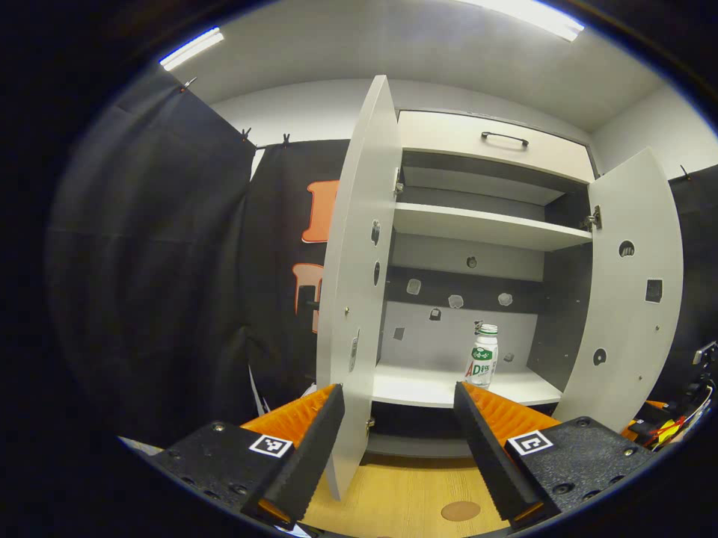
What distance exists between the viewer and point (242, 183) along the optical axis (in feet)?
3.15

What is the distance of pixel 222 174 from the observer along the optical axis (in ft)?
2.72

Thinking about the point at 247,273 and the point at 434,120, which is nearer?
the point at 434,120

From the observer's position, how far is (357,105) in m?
0.98

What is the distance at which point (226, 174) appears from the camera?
0.85 meters

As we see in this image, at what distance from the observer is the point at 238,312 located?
3.011 ft

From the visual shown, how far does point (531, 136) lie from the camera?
38.1 cm

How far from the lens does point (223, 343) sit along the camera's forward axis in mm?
829

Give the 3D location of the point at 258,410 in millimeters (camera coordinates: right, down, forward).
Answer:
(-539, 777, 916)

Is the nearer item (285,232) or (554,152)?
(554,152)

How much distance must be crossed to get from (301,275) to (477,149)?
79.5 centimetres

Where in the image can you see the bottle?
[482, 356]

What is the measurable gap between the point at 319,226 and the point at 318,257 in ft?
0.47

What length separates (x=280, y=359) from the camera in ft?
3.20

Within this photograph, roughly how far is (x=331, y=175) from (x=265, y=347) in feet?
2.97

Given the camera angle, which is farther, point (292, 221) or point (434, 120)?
point (292, 221)

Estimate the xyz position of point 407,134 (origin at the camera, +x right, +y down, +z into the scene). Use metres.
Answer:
(0.095, -0.342, 0.446)

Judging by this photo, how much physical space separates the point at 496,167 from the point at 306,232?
0.76 metres
